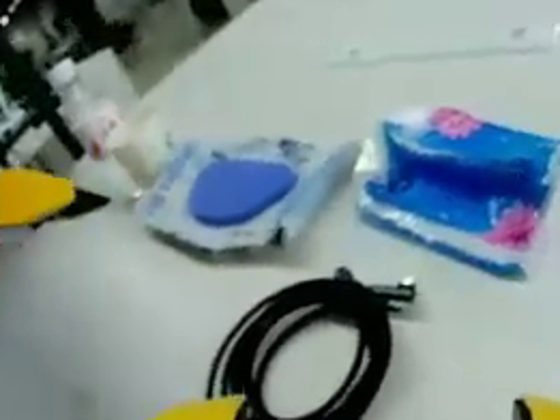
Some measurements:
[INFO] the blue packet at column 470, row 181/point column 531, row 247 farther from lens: the blue packet at column 470, row 181
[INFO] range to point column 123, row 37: 4368mm
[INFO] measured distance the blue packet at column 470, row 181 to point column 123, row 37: 4833mm
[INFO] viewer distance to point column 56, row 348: 388mm
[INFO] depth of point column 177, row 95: 739mm
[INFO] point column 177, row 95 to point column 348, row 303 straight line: 596mm
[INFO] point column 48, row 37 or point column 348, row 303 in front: point column 348, row 303
